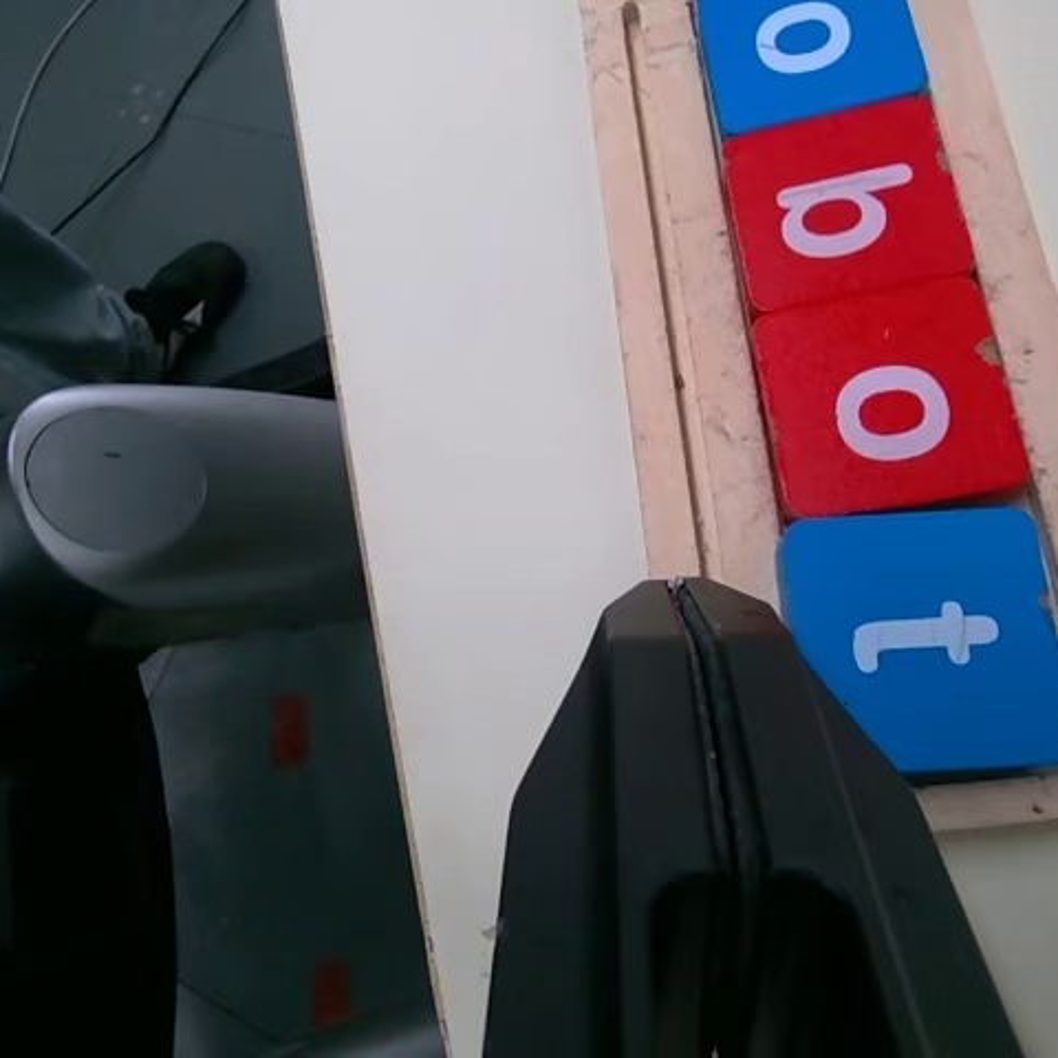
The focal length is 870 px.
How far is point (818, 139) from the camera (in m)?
0.126
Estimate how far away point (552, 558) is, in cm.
13.1
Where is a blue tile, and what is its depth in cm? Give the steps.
Position in the image: (918, 611)
Opposite edges: (917, 513), (939, 773)
Size in pixels = √((939 − 917)² + (773 − 513)²) = 261 px
Real size ≈ 3.1 cm
Distance = focal length × real size ÷ size in pixels = 870 × 3.1 ÷ 261 = 10.3 cm
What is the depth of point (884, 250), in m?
0.119
